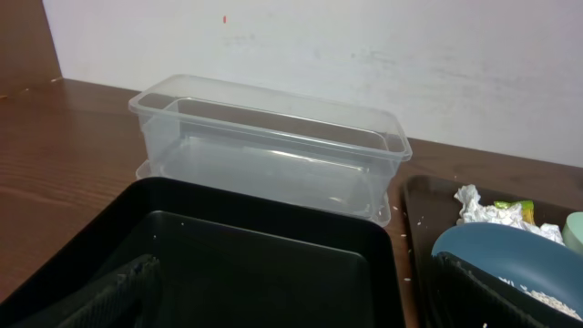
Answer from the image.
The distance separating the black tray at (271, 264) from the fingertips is 211mm.
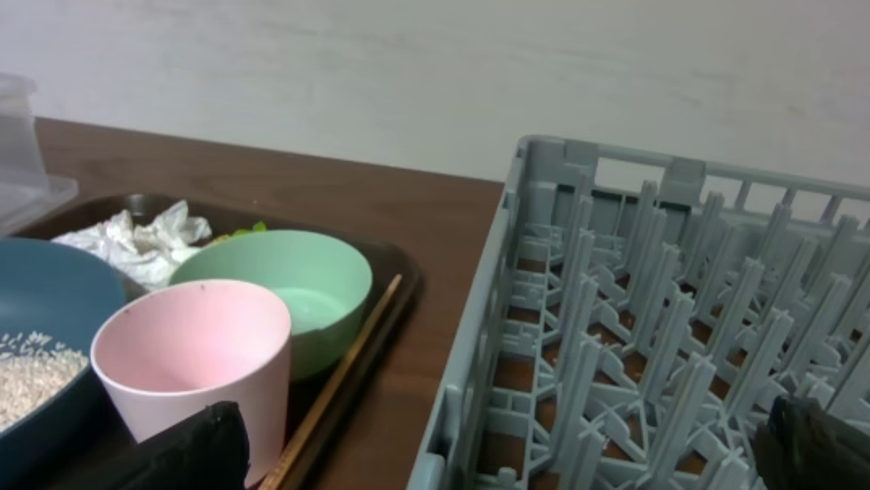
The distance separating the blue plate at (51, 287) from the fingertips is 362mm.
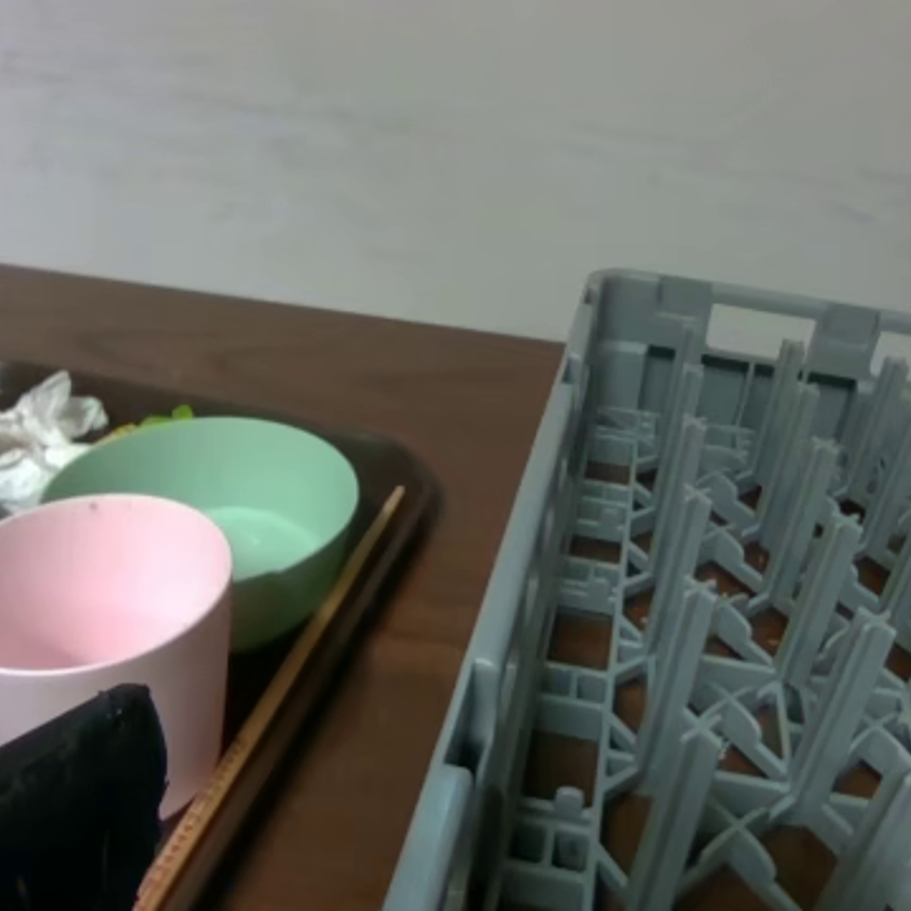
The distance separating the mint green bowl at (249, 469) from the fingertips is 300mm.
